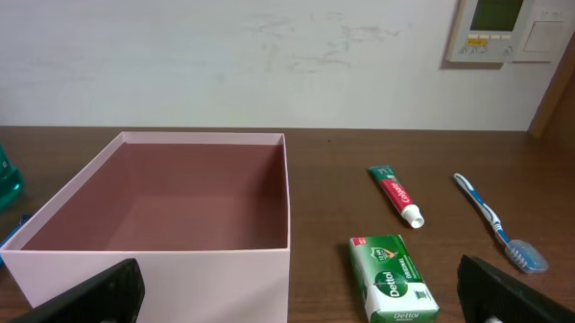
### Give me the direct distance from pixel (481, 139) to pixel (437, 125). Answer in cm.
8.8 cm

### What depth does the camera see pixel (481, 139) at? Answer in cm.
61.8 cm

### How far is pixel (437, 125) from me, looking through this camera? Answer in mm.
650 mm

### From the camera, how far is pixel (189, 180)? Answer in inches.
15.9 in

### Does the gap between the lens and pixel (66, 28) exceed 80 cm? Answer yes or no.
no

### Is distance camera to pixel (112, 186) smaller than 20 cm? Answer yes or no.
no

